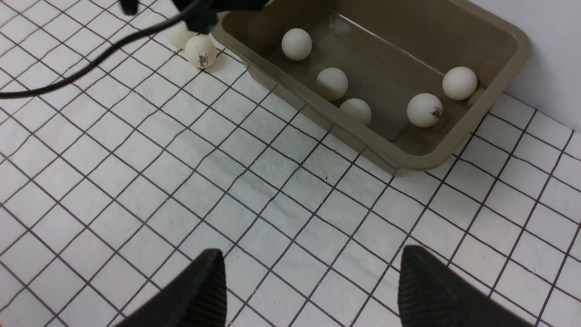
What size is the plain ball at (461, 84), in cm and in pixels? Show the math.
Actual span ≈ 3.9 cm
Opposite edges: (448, 71), (471, 94)
Span in the image = √((471 − 448)² + (94 − 71)²) = 33 px
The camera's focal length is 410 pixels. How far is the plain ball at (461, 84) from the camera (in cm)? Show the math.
Distance = focal length × actual span / span in the image = 410 × 3.9 / 33 = 48.5 cm
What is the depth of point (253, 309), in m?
0.408
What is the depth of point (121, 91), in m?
0.529
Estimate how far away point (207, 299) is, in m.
0.097
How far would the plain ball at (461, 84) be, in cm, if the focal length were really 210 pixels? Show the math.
Distance = focal length × actual span / span in the image = 210 × 3.9 / 33 = 24.8 cm
